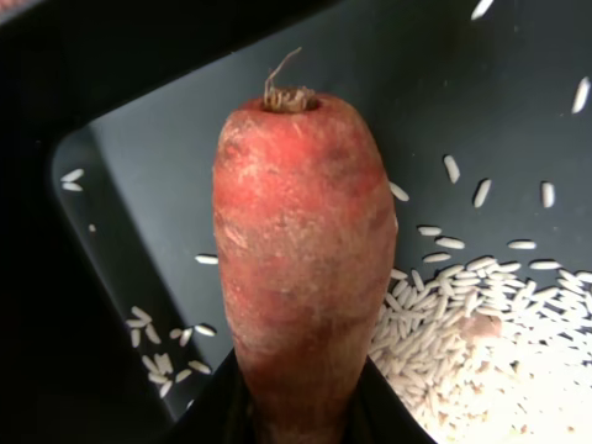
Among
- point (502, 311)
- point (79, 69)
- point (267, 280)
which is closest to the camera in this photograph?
point (267, 280)

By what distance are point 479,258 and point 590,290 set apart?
2.9cm

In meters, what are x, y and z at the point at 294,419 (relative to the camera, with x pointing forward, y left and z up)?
(0.071, 0.000, -0.035)

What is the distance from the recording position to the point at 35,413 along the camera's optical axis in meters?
0.10

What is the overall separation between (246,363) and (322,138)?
4.0cm

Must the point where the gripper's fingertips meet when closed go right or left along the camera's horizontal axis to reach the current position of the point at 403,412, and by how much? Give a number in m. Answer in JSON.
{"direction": "right", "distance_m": 0.017}

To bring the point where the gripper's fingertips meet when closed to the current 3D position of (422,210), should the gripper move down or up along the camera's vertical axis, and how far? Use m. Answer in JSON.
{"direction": "up", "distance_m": 0.037}

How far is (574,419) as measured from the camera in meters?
0.11

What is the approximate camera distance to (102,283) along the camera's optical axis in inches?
4.64

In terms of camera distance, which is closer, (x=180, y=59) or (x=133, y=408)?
(x=180, y=59)

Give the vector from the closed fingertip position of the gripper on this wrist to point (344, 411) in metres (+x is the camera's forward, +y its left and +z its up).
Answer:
(-0.022, -0.009, -0.001)

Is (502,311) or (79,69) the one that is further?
(502,311)

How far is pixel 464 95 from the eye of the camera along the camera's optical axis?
0.306 feet

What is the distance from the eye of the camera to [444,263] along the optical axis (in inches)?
4.05

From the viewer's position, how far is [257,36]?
95 mm

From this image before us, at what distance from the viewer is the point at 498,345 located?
0.10m

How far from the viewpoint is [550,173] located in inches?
3.73

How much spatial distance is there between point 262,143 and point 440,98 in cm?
5.4

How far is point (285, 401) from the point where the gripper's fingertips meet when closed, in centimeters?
2.7

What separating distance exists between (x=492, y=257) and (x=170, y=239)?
0.09m

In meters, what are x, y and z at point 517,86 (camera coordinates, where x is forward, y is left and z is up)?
(0.091, -0.051, 0.031)

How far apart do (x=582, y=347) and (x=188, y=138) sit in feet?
0.38

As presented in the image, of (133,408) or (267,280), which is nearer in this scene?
(267,280)

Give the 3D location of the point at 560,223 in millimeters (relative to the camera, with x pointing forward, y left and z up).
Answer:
(97, -65, 0)

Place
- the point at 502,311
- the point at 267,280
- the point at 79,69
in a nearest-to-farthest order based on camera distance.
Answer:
the point at 267,280
the point at 79,69
the point at 502,311

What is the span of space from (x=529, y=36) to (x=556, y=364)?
0.271ft

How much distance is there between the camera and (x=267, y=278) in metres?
0.06
